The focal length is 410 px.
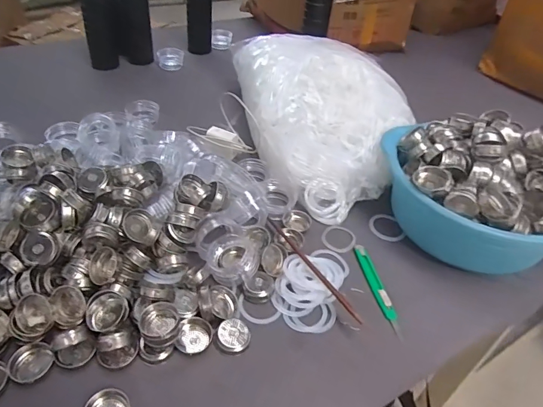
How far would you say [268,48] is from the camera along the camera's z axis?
0.854 m

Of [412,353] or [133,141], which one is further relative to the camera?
[133,141]

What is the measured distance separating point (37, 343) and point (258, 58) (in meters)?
0.650

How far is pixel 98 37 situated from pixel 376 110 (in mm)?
708

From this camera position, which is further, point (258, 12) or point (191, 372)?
point (258, 12)

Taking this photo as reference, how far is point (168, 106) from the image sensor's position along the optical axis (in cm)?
114.1

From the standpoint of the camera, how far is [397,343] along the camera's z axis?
52.5cm

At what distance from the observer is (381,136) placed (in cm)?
67.6

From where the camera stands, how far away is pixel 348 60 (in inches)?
30.14

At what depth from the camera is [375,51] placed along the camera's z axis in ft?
4.164

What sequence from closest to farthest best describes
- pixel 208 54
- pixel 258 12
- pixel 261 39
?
pixel 261 39, pixel 208 54, pixel 258 12

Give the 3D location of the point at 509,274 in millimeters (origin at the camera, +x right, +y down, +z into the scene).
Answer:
(343, 102, 612)

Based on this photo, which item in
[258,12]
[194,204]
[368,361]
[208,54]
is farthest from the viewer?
[258,12]

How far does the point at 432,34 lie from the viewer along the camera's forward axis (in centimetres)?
140.7

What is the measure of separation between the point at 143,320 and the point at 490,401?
1.139 m

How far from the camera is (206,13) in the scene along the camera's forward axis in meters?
1.087

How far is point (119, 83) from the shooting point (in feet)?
3.541

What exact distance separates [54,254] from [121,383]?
0.183 m

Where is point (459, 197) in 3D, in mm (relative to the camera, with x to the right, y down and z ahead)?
(245, -8, 545)

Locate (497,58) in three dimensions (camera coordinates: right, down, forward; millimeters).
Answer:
(642, -414, 1178)

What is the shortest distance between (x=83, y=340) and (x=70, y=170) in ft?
0.795

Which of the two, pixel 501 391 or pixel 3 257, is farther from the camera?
pixel 501 391

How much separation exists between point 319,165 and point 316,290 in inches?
8.74
